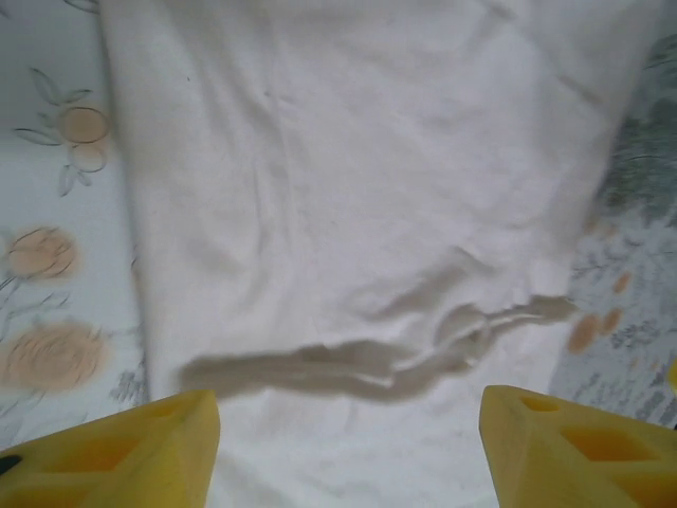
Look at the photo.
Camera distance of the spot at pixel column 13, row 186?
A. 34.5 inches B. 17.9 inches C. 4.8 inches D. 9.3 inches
C. 4.8 inches

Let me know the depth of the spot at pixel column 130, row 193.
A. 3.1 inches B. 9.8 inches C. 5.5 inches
C. 5.5 inches

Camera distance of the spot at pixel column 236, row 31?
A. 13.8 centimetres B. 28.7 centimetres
A. 13.8 centimetres

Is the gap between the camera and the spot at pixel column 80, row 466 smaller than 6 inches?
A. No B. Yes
B. Yes

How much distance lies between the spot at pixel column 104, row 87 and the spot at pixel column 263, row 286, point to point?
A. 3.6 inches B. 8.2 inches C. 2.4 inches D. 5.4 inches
A. 3.6 inches

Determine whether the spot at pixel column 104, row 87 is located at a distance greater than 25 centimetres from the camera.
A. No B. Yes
A. No

